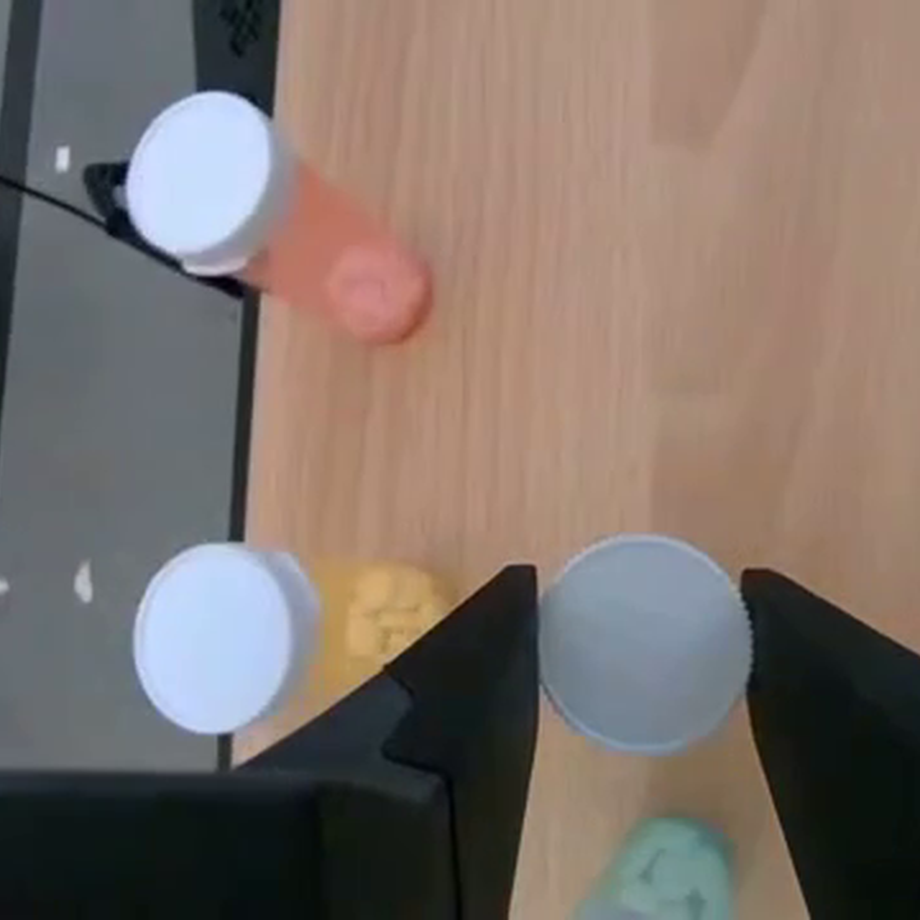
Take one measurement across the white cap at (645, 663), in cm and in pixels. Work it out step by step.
Actual size ≈ 2.6 cm
Edges: (645, 535), (645, 752)
Apparent size = 752 - 535 = 217 px
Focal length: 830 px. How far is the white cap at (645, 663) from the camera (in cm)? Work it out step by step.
Distance from the camera = focal length * actual size / apparent size = 830 * 2.6 / 217 = 9.9 cm
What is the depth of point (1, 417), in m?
1.241
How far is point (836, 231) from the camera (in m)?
0.159
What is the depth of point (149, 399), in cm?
118.6
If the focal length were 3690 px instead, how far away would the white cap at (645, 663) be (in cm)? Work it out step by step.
Distance from the camera = focal length * actual size / apparent size = 3690 * 2.6 / 217 = 44.2 cm
